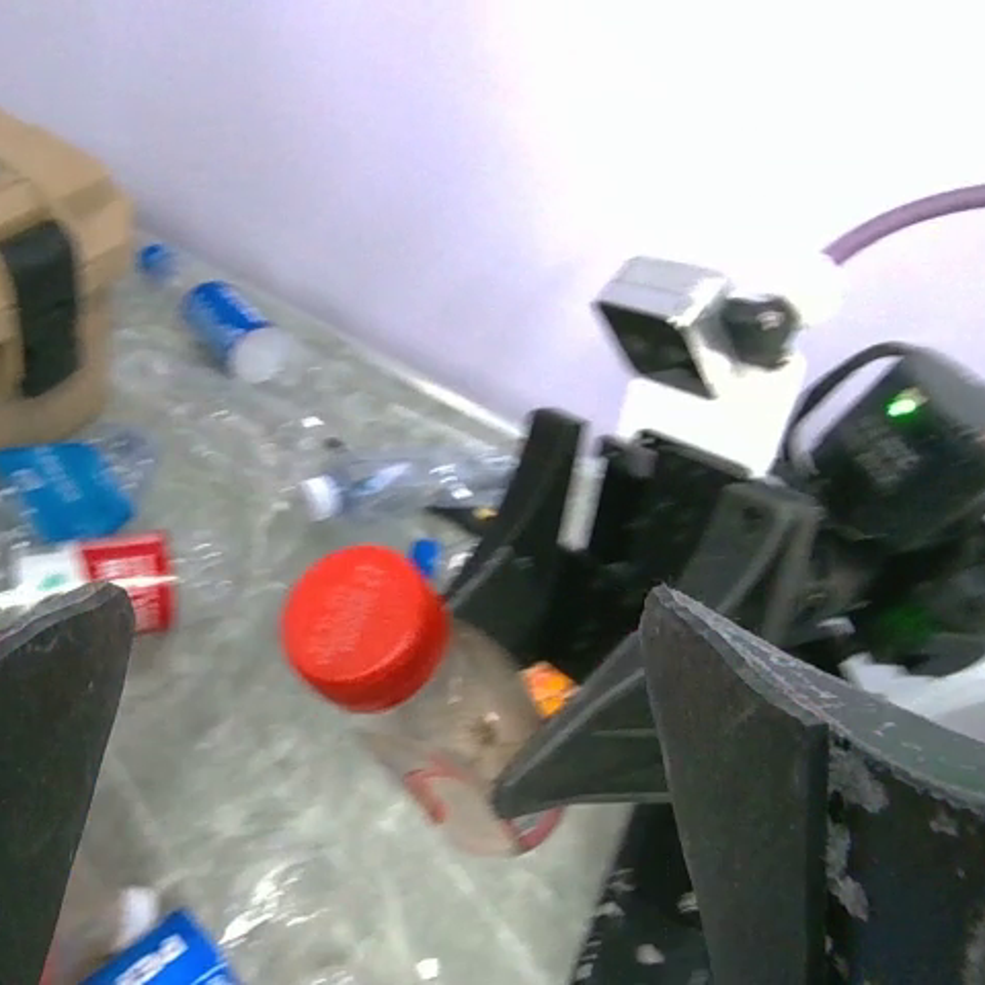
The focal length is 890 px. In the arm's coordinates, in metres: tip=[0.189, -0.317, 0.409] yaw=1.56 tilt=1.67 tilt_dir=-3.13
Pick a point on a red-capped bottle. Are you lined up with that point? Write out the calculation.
Red-capped bottle: pixel (399, 665)
Where the gripper would land if it went straight down: below the image
Offset right in the image ≈ 0.013 m
Offset up in the image ≈ 0.026 m
Image right, in the arm's axes = (cos(yaw), sin(yaw)) = (cos(1.56), sin(1.56)) = (0.011, 1.000)
Image up, in the arm's axes = (-sin(yaw), cos(yaw)) = (-1.000, 0.011)
Move = offset right × image right + offset up × image up = 0.013 × (0.011, 1.000) + 0.026 × (-1.000, 0.011) = (-0.026, 0.013) m
New position = tip + move = (0.189, -0.317) + (-0.026, 0.013) = (0.163, -0.304) m
Distance to move = √((-0.026)² + 0.013²) = 0.029 m
Lined up (within 0.02 m)? 0.029 ≥ 0.02, so no
